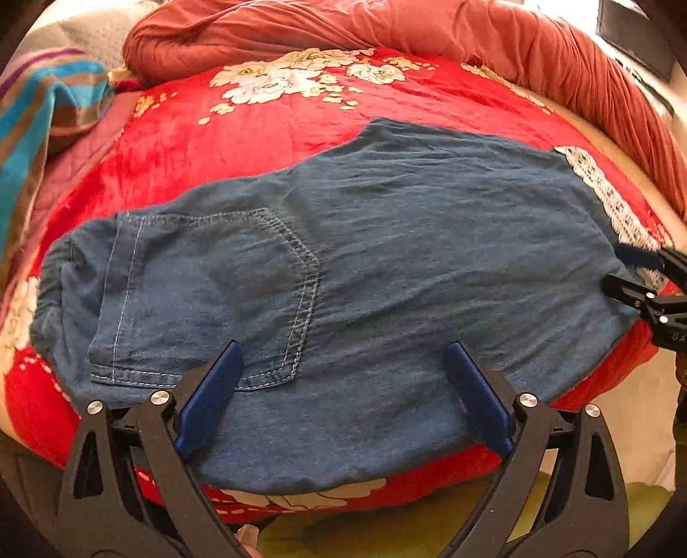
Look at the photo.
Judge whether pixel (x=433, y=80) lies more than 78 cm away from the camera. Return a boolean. False
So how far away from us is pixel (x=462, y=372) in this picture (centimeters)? Roughly 9.1 cm from the viewpoint.
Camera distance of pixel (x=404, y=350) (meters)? Estimated at 0.108 m.
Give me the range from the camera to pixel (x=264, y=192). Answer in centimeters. 15.5 cm from the camera.
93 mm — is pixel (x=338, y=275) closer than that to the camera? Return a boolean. False
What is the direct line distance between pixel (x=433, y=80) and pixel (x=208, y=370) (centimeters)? Approximately 51.5 cm.
